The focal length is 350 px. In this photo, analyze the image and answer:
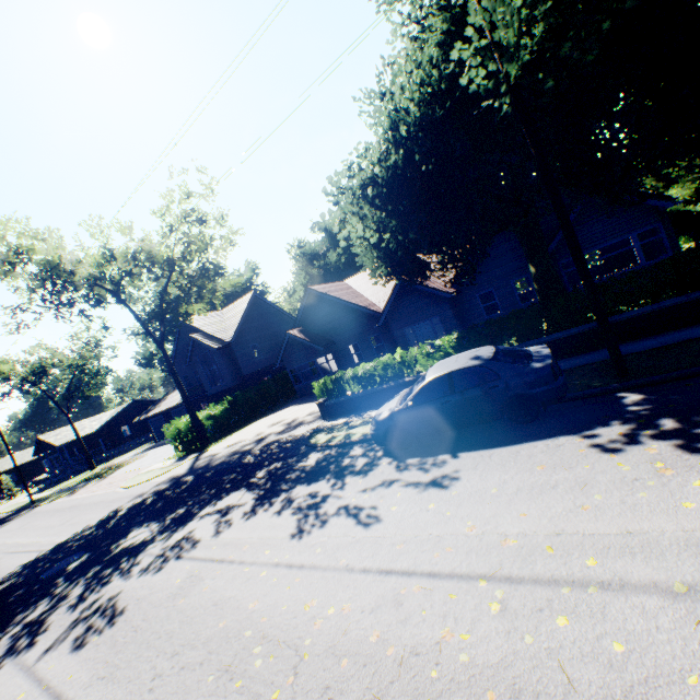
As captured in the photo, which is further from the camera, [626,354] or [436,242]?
[436,242]

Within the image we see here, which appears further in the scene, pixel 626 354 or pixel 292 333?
pixel 292 333

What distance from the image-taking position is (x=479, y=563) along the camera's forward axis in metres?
4.37

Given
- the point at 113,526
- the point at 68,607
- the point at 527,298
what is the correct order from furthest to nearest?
the point at 527,298, the point at 113,526, the point at 68,607

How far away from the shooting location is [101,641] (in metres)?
6.11

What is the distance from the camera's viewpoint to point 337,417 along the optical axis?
15.5m

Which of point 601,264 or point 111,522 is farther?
point 601,264

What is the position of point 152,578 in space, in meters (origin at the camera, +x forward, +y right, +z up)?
(7.68, -4.33, -5.00)

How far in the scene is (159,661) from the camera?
499 centimetres

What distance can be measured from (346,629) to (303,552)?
7.12 feet

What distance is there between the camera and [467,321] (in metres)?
21.8

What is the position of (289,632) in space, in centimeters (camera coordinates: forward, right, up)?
(453, -79, -366)

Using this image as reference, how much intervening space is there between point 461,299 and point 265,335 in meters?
21.8

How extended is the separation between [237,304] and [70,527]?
24867mm

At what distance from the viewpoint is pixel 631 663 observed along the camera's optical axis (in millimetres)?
2773

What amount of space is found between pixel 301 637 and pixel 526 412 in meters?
5.93

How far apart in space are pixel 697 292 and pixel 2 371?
5527cm

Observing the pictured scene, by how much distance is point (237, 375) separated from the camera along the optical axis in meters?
33.0

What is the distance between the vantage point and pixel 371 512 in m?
6.62

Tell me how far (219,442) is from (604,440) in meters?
21.9

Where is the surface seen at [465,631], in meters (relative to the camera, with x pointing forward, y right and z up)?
(3.58, 1.18, -2.88)

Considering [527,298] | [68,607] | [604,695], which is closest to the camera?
[604,695]

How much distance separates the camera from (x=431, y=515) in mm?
5754
